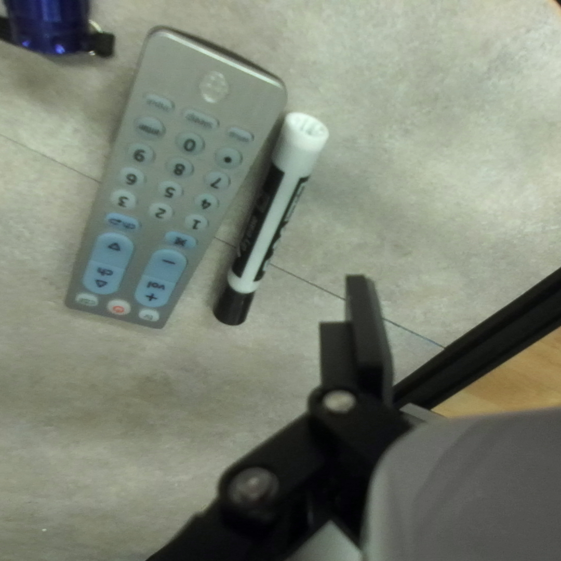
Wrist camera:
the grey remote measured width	4.8cm
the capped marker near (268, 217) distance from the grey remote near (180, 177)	4.5cm
